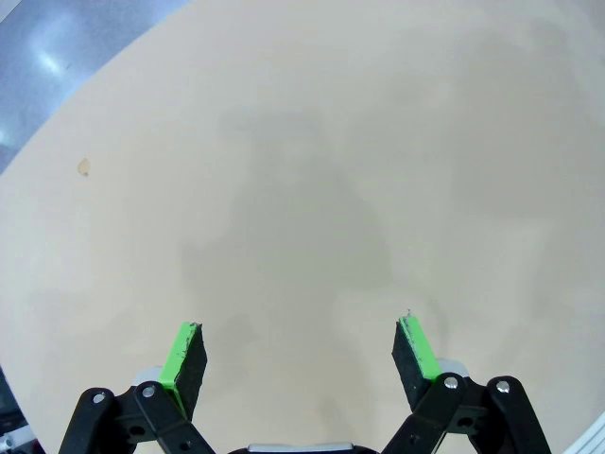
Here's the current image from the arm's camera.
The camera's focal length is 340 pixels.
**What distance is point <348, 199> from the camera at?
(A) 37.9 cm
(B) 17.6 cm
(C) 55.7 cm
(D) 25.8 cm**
D

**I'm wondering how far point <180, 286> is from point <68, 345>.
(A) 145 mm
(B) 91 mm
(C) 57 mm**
A

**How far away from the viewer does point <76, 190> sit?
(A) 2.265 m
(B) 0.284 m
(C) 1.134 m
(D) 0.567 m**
B

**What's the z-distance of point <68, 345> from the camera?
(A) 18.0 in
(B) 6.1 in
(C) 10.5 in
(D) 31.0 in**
C

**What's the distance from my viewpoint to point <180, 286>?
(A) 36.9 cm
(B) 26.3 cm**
B

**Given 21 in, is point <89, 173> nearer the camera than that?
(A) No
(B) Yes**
B

